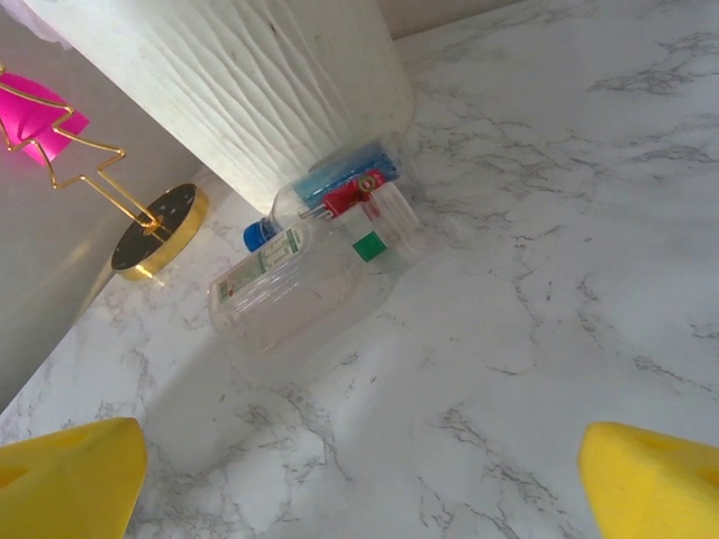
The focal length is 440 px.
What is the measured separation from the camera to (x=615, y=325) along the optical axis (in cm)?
22.2

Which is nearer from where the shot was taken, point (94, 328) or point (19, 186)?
point (94, 328)

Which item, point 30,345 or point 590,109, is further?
point 30,345

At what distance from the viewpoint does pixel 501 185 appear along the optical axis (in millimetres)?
321

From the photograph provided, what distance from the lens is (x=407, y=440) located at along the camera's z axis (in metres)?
0.243

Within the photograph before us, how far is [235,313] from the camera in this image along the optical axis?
310 mm

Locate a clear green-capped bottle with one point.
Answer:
(287,290)

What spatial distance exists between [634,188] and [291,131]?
0.254 m

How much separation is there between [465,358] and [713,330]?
116mm

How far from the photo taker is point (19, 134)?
0.520 m

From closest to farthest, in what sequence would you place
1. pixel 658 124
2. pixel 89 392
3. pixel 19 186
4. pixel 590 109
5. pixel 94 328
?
pixel 658 124 < pixel 590 109 < pixel 89 392 < pixel 94 328 < pixel 19 186

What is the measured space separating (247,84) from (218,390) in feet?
0.783

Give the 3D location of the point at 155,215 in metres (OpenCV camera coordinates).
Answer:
(-0.280, -0.080, 0.605)

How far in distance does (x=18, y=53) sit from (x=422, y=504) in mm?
695

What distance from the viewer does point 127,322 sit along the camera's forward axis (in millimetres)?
502

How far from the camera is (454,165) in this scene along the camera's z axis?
0.364m

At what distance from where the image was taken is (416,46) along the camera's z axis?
0.535 m

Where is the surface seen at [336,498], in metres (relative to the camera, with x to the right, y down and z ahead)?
(-0.013, 0.125, 0.245)
